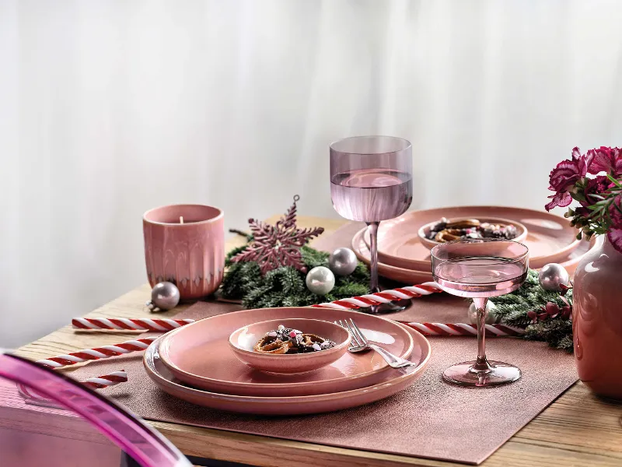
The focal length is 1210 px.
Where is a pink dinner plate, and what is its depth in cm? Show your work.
Position in the image: (290, 402)
Endpoints: (159, 387), (421, 373)
Size in the image = √((421 - 159)² + (387 - 373)²) = 262 px
Actual size ≈ 24.0 cm
Distance from the camera = focal length × actual size / size in the image = 1210 × 24.0 / 262 = 110.8 cm
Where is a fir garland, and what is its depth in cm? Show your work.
Position in the image: (357, 282)
Endpoints: (226, 276), (571, 323)
Size in the image = √((571 - 226)² + (323 - 276)²) = 348 px
Actual size ≈ 40.1 cm
Distance from the camera = focal length × actual size / size in the image = 1210 × 40.1 / 348 = 139.4 cm
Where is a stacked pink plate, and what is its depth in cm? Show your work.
Position in the image: (281, 394)
Endpoints: (146, 368), (426, 363)
Size in the image = √((426 - 146)² + (368 - 363)²) = 280 px
Actual size ≈ 26.7 cm
Distance from the camera = focal length × actual size / size in the image = 1210 × 26.7 / 280 = 115.4 cm
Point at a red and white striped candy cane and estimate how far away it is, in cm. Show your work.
Position in the image: (382, 297)
Endpoints: (311, 305), (438, 288)
Size in the image = √((438 - 311)² + (305 - 288)²) = 128 px
Actual size ≈ 14.5 cm
Distance from the camera = focal length × actual size / size in the image = 1210 × 14.5 / 128 = 137.1 cm
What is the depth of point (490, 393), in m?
1.15
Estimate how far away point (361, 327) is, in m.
1.25
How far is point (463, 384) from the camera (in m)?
1.16
